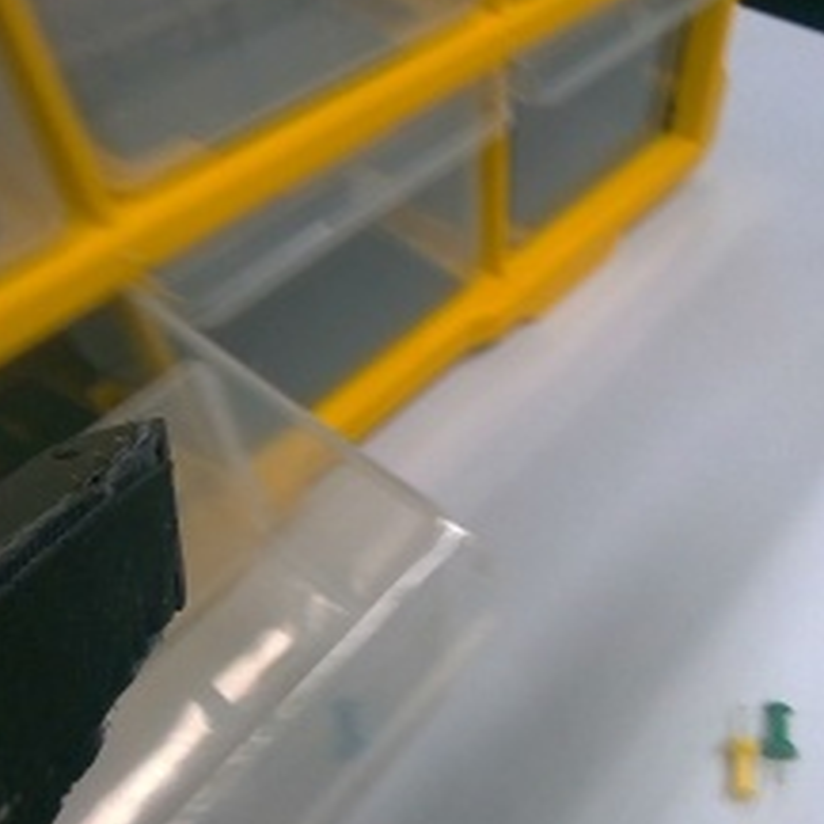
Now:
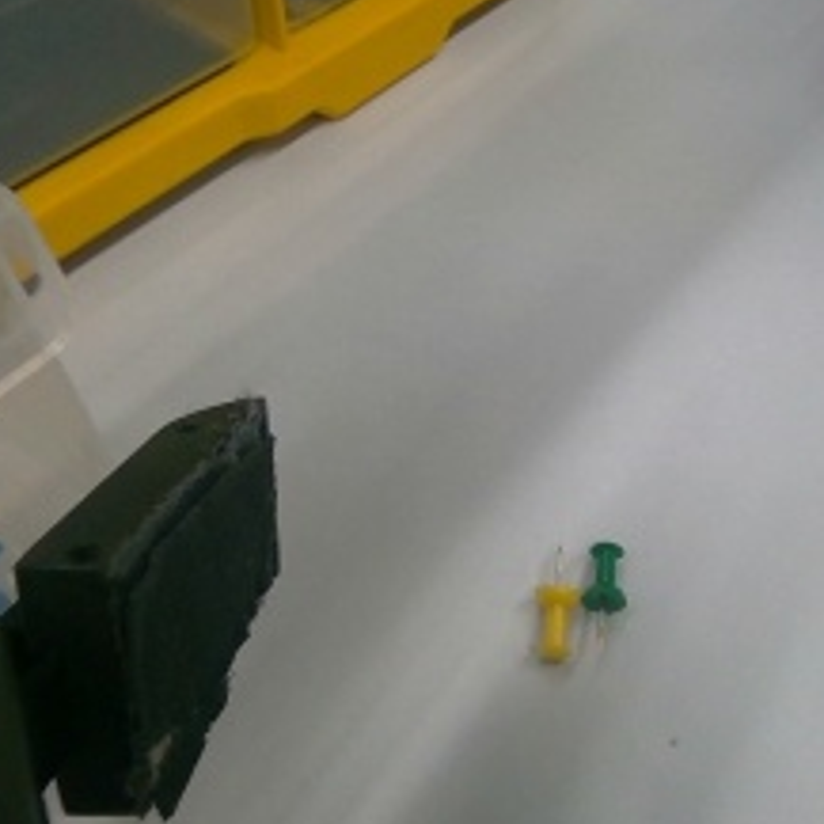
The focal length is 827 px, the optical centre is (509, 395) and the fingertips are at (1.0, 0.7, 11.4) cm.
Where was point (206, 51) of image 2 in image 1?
[445, 282]
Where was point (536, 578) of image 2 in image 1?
[721, 730]
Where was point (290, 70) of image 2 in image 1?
[507, 293]
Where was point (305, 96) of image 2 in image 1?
[516, 311]
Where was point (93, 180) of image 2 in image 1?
[364, 401]
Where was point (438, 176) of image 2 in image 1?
[621, 371]
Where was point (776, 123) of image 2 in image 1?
out of view
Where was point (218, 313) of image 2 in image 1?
[457, 498]
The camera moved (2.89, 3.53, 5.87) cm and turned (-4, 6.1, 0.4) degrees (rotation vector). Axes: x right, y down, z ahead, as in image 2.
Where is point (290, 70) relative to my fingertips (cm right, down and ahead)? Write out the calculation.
In image 1: (507, 293)
Lens distortion: small
Without the rotation = (507, 293) rotated by (4, -6.1, -0.4) degrees = (417, 233)
Parallax in y = 233 - 70 = 163 px
Pixels from centre = 233 - 395 = -162 px
Depth = (focal length * move down - pixels from centre * move ahead) / parallax = (827 * 3.53 - (-162) * 5.87) / 163 = (2919.31 - (-950.94)) / 163 = 3870.25 / 163 = 23.7 cm
Right of the camera = (x - centre x) * depth / focal length = (290 - 509) * 23.7 / 827 = -6.3 cm
Down from the camera = (y - centre y) * depth / focal length = (70 - 395) * 23.7 / 827 = -9.3 cm
From the fingertips = (right, down, depth) - fingertips = (-6.3, -9.3, 23.7) - (1.0, 0.7, 11.4) = (-7.3, -10.0, 12.3) cm
Between the fingers? no
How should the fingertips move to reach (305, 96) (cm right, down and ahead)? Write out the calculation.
In image 1: (516, 311)
Lens distortion: small
Without the rotation = (516, 311) rotated by (4, -6.1, -0.4) degrees = (426, 252)
Parallax in y = 252 - 96 = 156 px
Pixels from centre = 252 - 395 = -143 px
Depth = (focal length * move down - pixels from centre * move ahead) / parallax = (827 * 3.53 - (-143) * 5.87) / 156 = (2919.31 - (-839.41)) / 156 = 3758.72 / 156 = 24.1 cm
Right of the camera = (x - centre x) * depth / focal length = (305 - 509) * 24.1 / 827 = -5.9 cm
Down from the camera = (y - centre y) * depth / focal length = (96 - 395) * 24.1 / 827 = -8.7 cm
From the fingertips = (right, down, depth) - fingertips = (-5.9, -8.7, 24.1) - (1.0, 0.7, 11.4) = (-6.9, -9.4, 12.7) cm
Between the fingers? no
